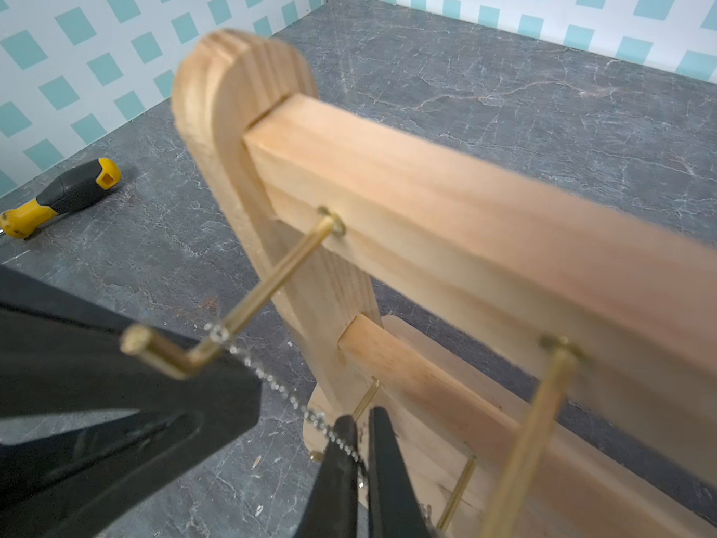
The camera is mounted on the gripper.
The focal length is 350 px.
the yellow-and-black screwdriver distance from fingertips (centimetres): 37.3
